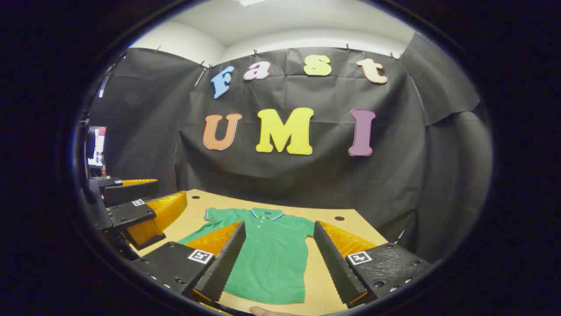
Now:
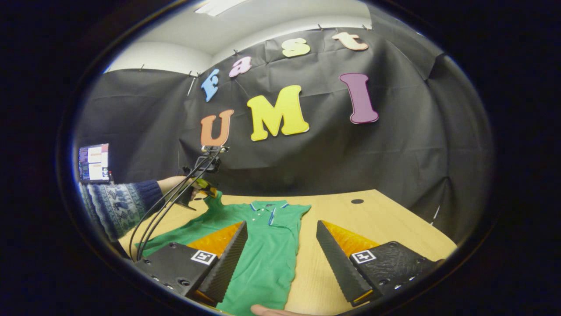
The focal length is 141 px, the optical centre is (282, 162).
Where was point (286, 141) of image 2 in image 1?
[289, 159]
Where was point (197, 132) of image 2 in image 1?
[199, 128]
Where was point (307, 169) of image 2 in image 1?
[301, 185]
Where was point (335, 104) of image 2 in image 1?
[339, 135]
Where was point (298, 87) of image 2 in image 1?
[311, 111]
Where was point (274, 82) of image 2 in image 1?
[288, 99]
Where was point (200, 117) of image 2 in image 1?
[204, 113]
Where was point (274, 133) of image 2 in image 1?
[279, 149]
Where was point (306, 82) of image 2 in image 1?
[319, 107]
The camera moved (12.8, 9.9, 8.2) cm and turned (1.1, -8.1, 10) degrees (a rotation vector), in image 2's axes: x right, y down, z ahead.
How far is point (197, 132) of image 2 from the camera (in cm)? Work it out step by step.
Match in image 1: (199, 128)
Lens distortion: too large to triangulate
Depth by eye ~ 95.4 cm
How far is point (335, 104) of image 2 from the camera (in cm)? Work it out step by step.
Match in image 1: (339, 135)
Lens distortion: too large to triangulate
Depth by eye ~ 59.5 cm
